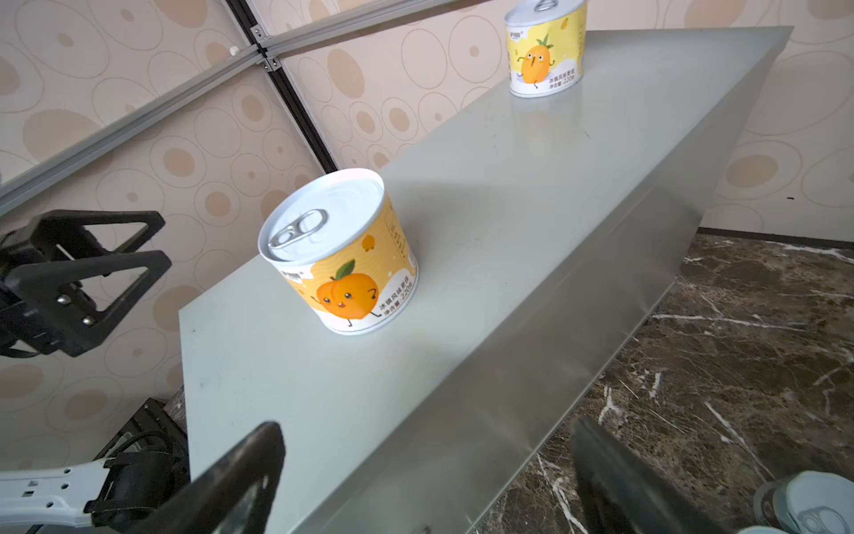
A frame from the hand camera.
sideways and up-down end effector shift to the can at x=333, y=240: left 1.8 in / up 1.2 in
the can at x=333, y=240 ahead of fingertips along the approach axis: 3.1 in
